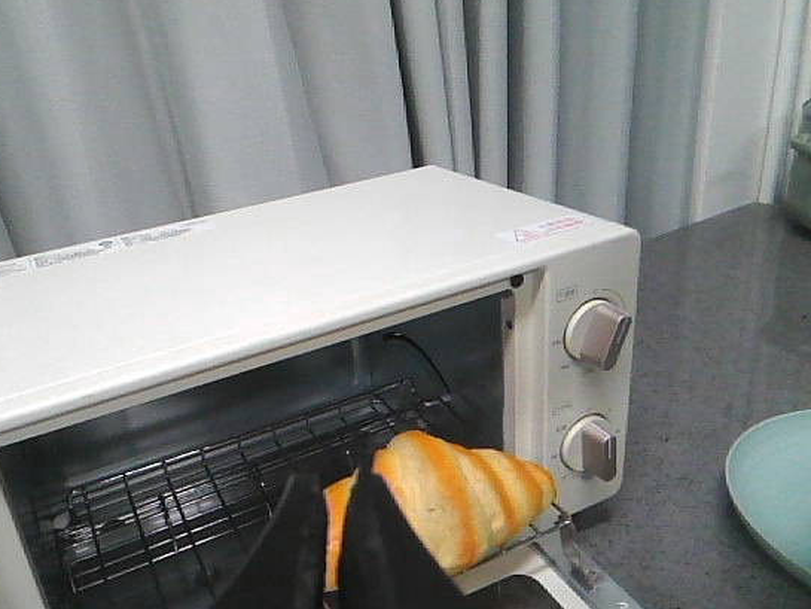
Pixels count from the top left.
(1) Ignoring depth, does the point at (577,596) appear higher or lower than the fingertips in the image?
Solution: In the image, the point at (577,596) appears lower than the fingertips.
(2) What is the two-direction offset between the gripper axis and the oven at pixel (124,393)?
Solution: The sideways and vertical offset from the gripper's axis to the oven at pixel (124,393) is 8.2 cm to the left and 6.0 cm down.
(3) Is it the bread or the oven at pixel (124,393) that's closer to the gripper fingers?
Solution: In the comparison of the bread and the oven, the gripper's nearest is the oven.
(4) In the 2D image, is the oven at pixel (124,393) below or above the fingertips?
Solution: In the 2D image, the oven at pixel (124,393) is above the fingertips.
